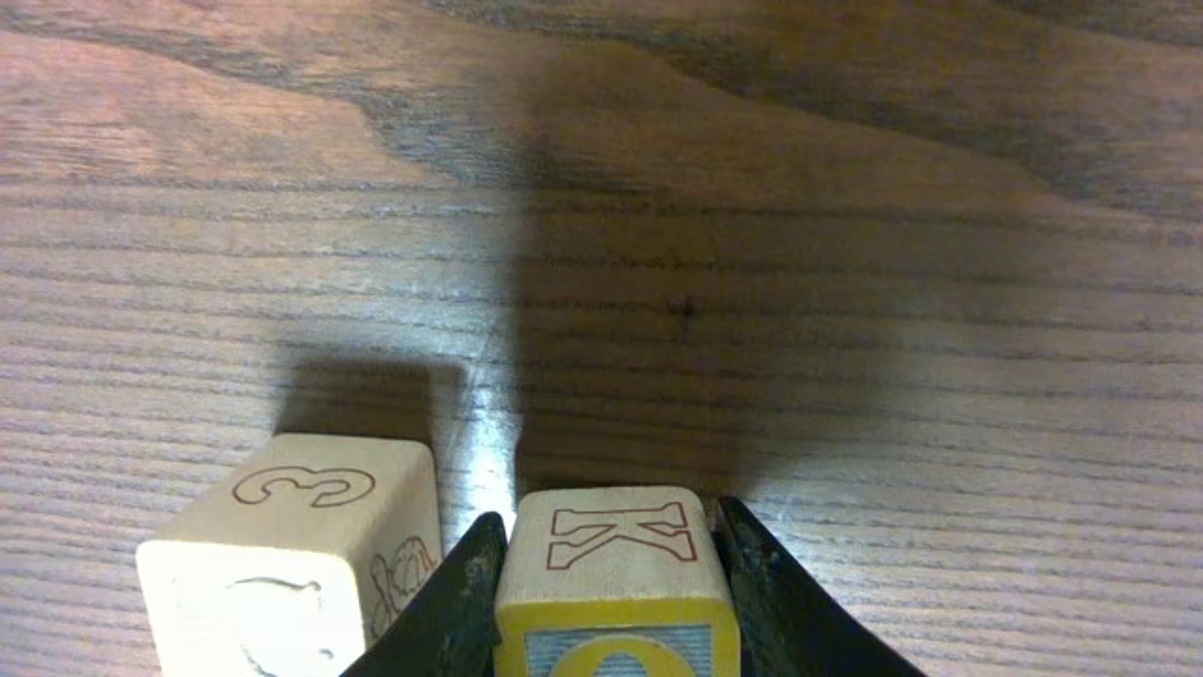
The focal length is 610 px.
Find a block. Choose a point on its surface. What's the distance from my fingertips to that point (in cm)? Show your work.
Where the fingertips would meet: pixel (594, 559), depth ≈ 9.5 cm
Block: pixel (615, 608), depth ≈ 7.3 cm
Forward = object depth - fingertip depth = 7.3 - 9.5 = -2.2 cm
Right of the fingertips ≈ 0.3 cm
Down from the fingertips ≈ -0.2 cm
Total distance = √(forward² + right² + down²) = √((-2.2)² + 0.3² + (-0.2)²) = 2.2 cm
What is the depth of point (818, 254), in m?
0.09
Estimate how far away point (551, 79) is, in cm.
8.5
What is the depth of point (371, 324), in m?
0.10
